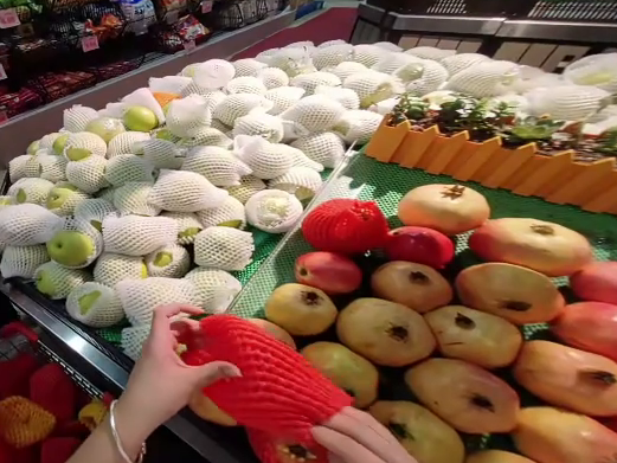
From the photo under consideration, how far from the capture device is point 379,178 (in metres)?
0.804

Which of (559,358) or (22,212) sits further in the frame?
(559,358)

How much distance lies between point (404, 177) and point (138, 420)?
67.4cm

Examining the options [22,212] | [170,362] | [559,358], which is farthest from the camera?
[559,358]

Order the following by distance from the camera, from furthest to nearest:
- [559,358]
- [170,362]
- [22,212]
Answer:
[559,358] > [22,212] > [170,362]

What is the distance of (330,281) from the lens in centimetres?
58.8

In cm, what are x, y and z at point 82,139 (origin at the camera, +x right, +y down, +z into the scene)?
(-40.0, -23.2, 61.7)

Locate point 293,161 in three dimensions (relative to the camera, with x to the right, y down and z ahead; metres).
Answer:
(-0.022, -0.167, 0.742)

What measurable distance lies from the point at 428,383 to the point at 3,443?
70.7cm

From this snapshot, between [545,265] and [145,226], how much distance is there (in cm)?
49.7

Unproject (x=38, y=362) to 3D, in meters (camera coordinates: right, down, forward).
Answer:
(-0.566, 0.415, 0.736)

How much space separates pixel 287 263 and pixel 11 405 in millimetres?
659

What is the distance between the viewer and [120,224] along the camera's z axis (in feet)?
1.776

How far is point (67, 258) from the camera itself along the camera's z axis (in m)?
0.509

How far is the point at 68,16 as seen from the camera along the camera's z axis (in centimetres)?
197.2

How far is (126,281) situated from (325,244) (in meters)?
0.297

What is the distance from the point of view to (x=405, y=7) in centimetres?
251.4

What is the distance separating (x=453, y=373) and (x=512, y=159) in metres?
0.424

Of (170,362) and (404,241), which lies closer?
(170,362)

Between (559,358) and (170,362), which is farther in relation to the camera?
(559,358)

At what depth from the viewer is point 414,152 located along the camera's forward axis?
2.544 ft

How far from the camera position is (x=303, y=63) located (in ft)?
3.593

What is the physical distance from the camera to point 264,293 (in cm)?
61.8
